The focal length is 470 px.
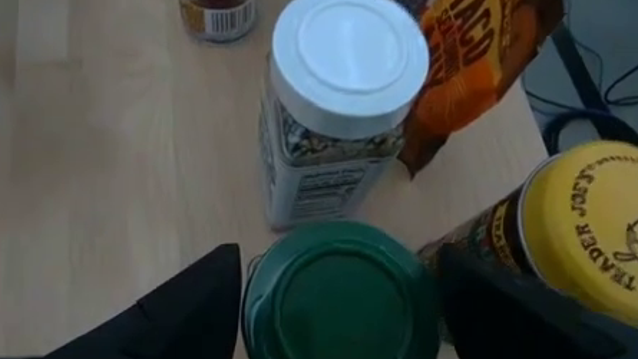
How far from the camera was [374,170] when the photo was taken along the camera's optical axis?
164mm

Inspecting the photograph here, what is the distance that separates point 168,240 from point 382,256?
29.8cm

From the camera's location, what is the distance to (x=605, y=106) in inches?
57.33

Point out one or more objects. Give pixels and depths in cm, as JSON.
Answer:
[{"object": "orange packet", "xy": [482, 20], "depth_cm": 17.5}, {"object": "green-lidded jar", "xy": [340, 323], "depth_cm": 8.1}, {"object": "yellow-lidded jar", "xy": [617, 231], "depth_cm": 12.0}, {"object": "white-lidded jar", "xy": [347, 65], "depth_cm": 13.0}]

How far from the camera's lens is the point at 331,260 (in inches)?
3.32

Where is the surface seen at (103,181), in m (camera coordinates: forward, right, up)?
(0.362, -0.172, -0.002)

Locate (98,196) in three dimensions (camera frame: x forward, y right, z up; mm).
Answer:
(357, -174, -13)

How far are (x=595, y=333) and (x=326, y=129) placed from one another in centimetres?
8.5

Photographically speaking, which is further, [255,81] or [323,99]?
[255,81]

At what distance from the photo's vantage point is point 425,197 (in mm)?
236

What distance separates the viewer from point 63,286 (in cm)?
32.8

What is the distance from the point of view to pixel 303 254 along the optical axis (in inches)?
3.30

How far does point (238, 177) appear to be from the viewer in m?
0.228

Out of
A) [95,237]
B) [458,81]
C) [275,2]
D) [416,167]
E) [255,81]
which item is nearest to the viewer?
[458,81]

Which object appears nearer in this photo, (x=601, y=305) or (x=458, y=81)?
(x=601, y=305)

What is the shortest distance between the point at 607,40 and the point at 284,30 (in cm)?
177.6

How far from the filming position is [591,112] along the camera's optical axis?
1.440m

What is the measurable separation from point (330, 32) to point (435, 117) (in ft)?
0.250
